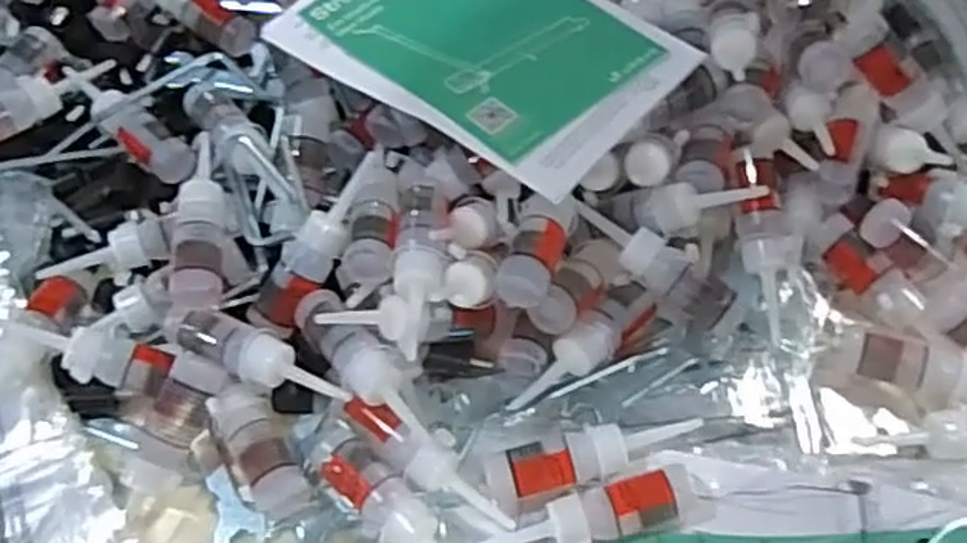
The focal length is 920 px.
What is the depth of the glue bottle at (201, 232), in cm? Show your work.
Edge pixels: (203, 132), (194, 309)
Real span ≈ 9.5 cm
Span in the image = √((203 − 194)² + (309 − 132)²) = 177 px
Depth = focal length × real span / span in the image = 920 × 9.5 / 177 = 49.4 cm
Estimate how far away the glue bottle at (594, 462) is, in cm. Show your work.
Edge pixels: (486, 485), (704, 424)
Real span ≈ 11.2 cm
Span in the image = √((704 − 486)² + (485 − 424)²) = 226 px
Depth = focal length × real span / span in the image = 920 × 11.2 / 226 = 45.6 cm
